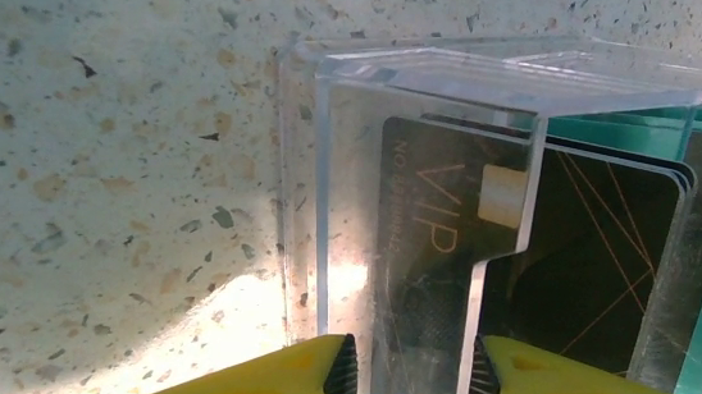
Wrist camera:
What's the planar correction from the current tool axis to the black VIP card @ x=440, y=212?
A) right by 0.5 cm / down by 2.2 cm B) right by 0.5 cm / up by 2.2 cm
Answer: B
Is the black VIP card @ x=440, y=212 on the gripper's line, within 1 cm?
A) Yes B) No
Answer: B
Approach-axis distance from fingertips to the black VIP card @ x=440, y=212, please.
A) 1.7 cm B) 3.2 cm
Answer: A
